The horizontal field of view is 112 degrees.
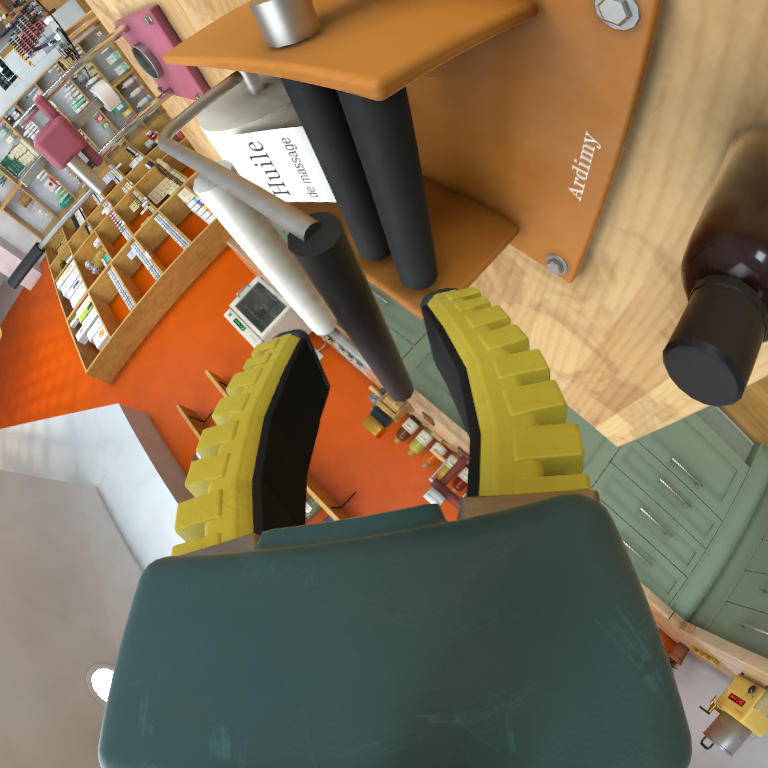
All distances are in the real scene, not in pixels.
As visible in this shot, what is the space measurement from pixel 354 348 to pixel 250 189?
0.130m

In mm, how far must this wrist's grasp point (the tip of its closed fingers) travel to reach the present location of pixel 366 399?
2115

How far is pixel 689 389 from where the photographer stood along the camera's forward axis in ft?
0.260

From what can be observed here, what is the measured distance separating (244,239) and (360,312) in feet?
0.202

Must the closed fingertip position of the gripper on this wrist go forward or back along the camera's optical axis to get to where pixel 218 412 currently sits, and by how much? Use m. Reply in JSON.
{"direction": "back", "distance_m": 0.034}

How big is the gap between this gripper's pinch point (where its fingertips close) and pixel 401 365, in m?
0.031

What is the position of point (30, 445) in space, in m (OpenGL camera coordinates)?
(-3.074, -0.535, -2.412)

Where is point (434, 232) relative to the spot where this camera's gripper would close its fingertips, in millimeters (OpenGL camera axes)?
(37, 87, -101)

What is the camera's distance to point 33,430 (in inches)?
96.40

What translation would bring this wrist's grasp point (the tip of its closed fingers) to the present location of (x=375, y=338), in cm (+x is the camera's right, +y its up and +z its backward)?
(0.1, 0.3, 0.9)

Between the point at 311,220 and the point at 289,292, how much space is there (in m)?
0.095

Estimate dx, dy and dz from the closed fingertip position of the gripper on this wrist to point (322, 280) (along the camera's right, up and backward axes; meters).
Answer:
(-0.011, 0.014, 0.045)

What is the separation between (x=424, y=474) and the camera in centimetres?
206.0

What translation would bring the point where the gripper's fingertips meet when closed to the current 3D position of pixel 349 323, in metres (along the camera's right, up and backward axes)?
(-0.006, 0.007, 0.022)

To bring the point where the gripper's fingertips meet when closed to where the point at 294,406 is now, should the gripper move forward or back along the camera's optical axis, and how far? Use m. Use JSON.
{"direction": "back", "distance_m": 0.022}

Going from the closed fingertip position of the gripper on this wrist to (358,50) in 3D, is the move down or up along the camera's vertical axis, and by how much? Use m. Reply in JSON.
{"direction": "up", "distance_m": 0.092}

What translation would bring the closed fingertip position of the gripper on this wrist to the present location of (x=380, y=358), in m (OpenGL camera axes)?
(0.003, -0.002, -0.007)

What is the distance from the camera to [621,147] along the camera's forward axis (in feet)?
0.423

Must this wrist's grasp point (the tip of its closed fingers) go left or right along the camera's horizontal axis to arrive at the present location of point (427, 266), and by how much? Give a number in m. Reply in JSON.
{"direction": "right", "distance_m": 0.028}

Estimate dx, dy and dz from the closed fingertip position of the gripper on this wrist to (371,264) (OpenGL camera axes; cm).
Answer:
(-0.4, 6.4, -10.3)
